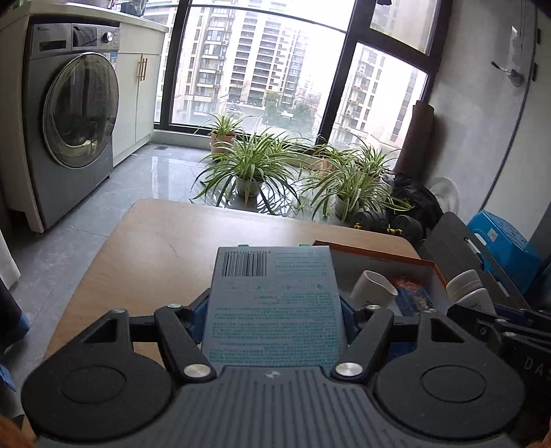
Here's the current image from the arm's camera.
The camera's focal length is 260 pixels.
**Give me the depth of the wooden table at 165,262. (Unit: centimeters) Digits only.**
34.0

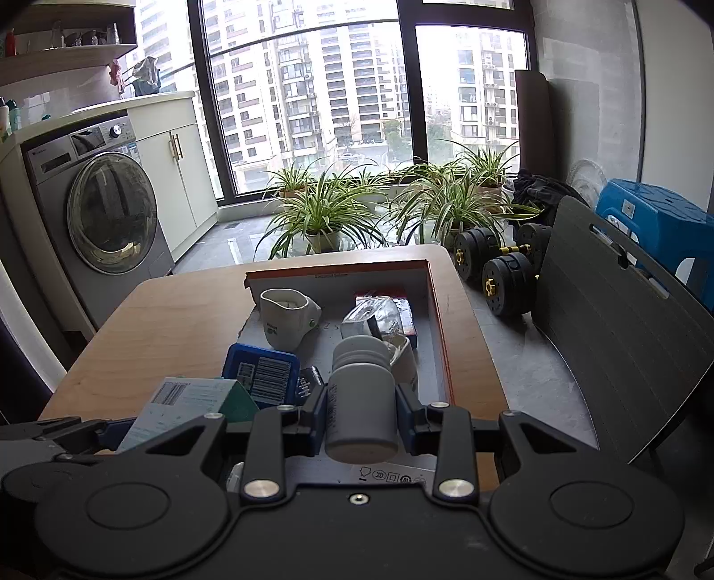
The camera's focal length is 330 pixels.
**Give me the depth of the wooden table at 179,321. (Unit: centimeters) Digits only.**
43.7

